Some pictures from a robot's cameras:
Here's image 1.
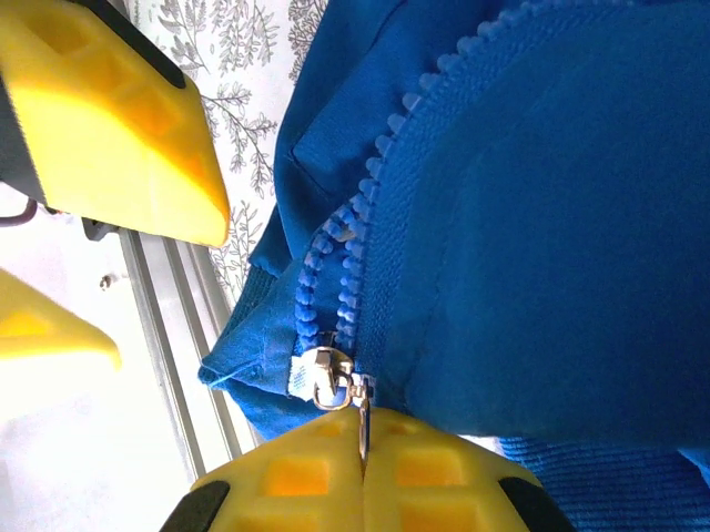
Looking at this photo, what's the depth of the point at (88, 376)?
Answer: 7.3 cm
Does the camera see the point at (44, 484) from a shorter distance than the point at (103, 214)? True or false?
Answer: false
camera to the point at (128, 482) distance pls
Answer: 25.1 cm
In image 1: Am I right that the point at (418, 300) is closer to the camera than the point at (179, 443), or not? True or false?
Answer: true
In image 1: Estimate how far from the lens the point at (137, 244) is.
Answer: 25.9 cm
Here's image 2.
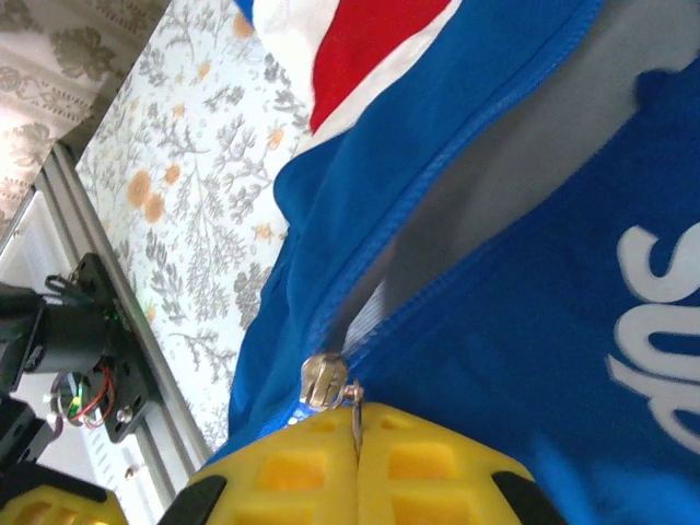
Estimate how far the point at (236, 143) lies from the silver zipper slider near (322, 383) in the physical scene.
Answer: 32.0 cm
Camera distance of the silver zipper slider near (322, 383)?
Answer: 9.1 cm
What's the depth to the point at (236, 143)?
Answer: 36.9 cm
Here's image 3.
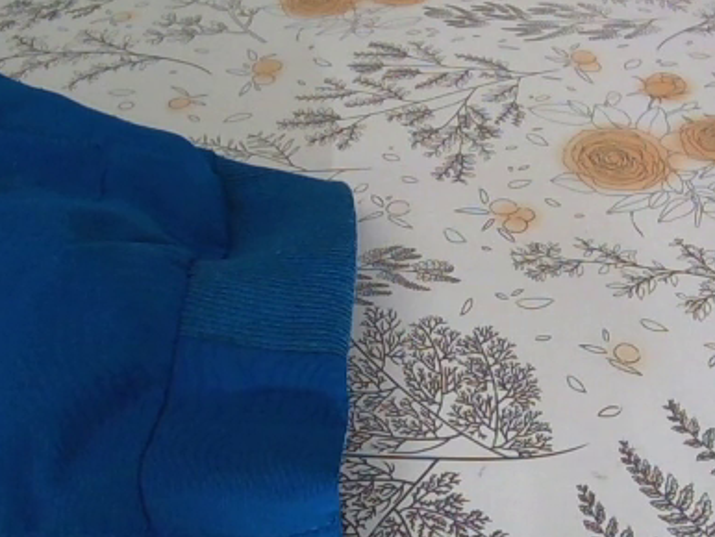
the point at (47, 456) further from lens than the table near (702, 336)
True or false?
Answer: false
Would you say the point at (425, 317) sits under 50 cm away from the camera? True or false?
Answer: true
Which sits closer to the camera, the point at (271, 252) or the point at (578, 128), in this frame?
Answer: the point at (271, 252)
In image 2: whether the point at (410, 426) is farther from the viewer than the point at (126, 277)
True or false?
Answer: false
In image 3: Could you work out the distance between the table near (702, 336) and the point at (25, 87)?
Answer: 24.1 cm
